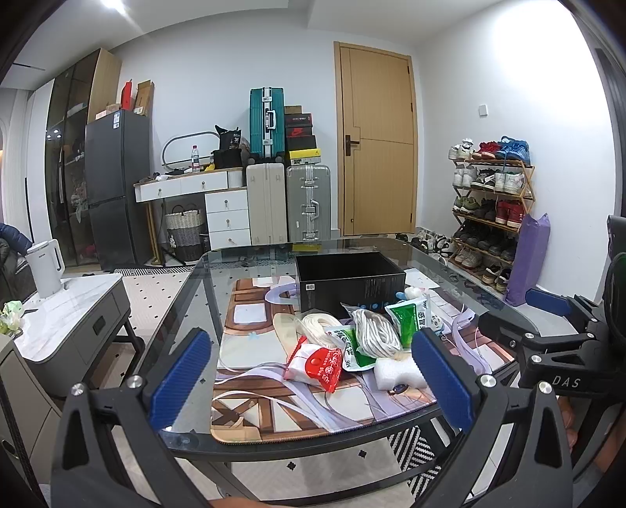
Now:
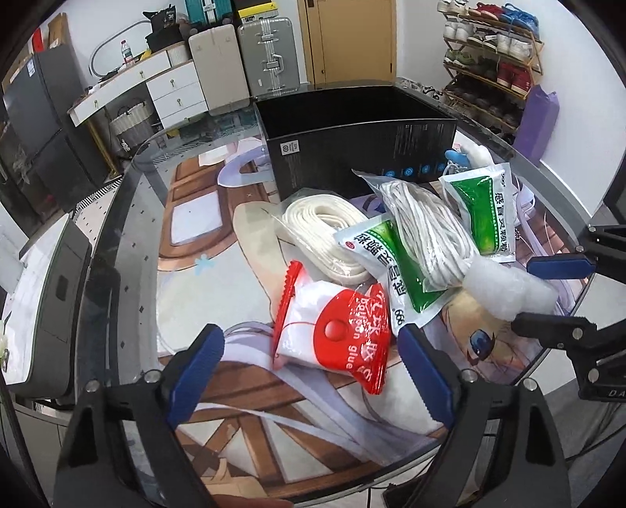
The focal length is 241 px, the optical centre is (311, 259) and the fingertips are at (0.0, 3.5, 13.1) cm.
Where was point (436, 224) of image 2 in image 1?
[374, 328]
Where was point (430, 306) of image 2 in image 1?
[368, 365]
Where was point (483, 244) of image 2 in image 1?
[406, 339]
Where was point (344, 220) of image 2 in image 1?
[331, 326]
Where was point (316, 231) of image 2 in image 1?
[316, 328]
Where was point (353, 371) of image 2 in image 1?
[320, 377]
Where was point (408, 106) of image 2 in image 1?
[383, 266]
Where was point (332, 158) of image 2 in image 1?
[333, 296]
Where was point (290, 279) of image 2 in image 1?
[299, 342]
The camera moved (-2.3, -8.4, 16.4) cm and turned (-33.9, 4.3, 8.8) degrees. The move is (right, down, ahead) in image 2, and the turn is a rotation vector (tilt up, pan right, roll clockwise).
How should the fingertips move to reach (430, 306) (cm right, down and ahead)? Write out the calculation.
Same point in image 1: (368, 365)
Lens distortion: too large to triangulate
Estimated depth ≈ 13.6 cm
Right of the camera ≈ 7.5 cm
Down from the camera ≈ 3.0 cm
Offset = (right, down, depth) − fingertips = (7.5, 3.0, 13.6) − (0.0, 3.5, 13.1) = (7.5, -0.5, 0.5) cm
If I closed now, would that point be between the fingertips? no
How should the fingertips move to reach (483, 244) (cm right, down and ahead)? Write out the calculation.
Same point in image 1: (406, 339)
Lens distortion: too large to triangulate
Estimated depth ≈ 15.3 cm
Right of the camera ≈ 13.4 cm
Down from the camera ≈ -1.2 cm
Offset = (right, down, depth) − fingertips = (13.4, -1.2, 15.3) − (0.0, 3.5, 13.1) = (13.4, -4.7, 2.2) cm
If I closed now, would that point be between the fingertips? no
